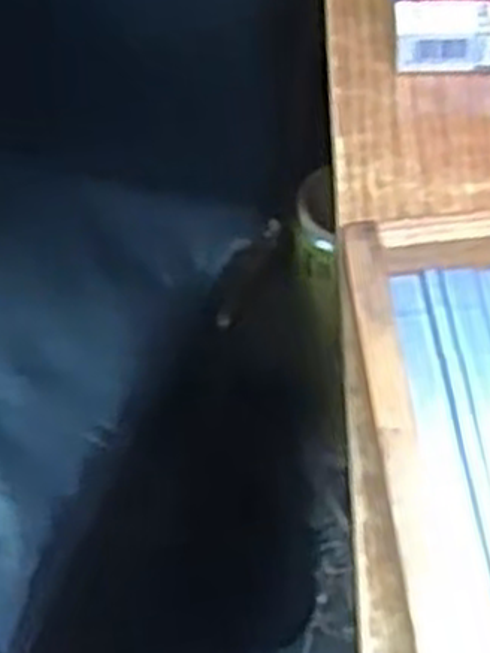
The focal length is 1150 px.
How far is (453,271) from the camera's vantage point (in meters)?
0.386

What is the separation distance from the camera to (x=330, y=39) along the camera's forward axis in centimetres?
46.7

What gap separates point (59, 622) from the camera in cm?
74.9

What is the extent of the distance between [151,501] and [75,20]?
0.386 m

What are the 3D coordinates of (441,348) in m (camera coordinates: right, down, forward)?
(0.065, 0.007, 0.375)

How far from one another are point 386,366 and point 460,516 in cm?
4.9

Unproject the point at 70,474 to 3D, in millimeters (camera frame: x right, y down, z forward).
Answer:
(-112, 95, 783)

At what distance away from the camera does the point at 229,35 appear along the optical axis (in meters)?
0.899

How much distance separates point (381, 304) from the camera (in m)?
0.365

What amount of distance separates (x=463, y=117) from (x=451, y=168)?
1.08 inches

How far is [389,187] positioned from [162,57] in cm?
55.5

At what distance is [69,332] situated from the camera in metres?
0.835

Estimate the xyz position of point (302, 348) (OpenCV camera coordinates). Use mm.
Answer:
(53, 20, 1045)

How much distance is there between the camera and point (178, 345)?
0.871m

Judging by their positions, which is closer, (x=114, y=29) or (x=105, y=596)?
(x=105, y=596)

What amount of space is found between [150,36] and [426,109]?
520 millimetres

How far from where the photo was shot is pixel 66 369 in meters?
0.820

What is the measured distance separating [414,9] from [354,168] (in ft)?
0.239

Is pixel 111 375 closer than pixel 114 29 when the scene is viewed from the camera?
Yes

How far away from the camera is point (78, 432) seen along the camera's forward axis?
0.799 metres
